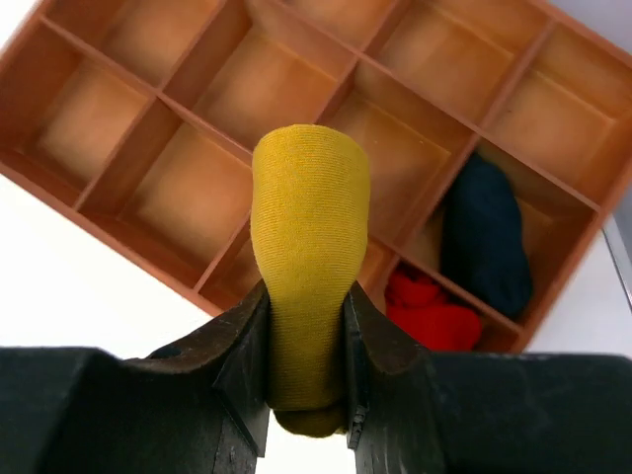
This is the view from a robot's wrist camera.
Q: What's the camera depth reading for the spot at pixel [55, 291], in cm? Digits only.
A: 25.9
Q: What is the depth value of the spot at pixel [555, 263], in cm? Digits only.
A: 22.9
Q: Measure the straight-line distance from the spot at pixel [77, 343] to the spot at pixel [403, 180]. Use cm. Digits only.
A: 24.5
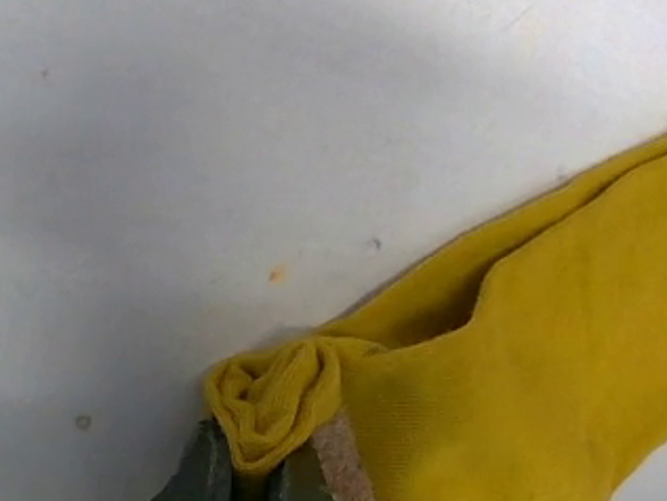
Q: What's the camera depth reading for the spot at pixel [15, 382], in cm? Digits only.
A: 13.0
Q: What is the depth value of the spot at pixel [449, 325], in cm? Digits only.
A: 17.7
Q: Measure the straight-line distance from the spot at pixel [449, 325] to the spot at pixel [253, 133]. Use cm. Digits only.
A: 6.3
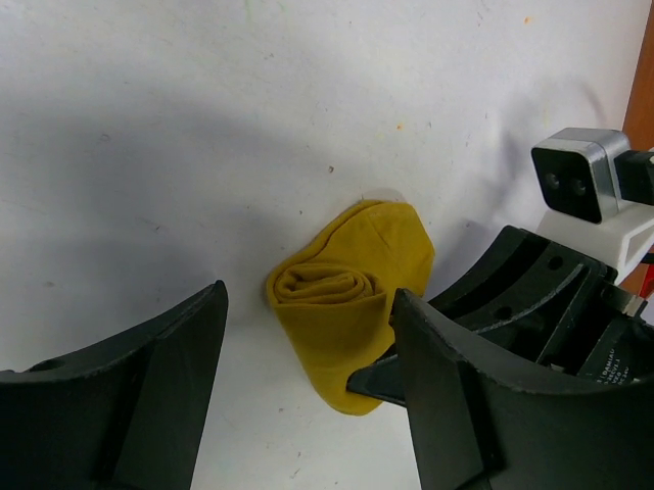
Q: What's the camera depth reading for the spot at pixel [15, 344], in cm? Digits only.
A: 12.3
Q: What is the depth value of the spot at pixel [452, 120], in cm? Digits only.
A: 21.2
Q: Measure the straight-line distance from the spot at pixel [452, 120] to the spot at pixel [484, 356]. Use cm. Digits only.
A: 16.1
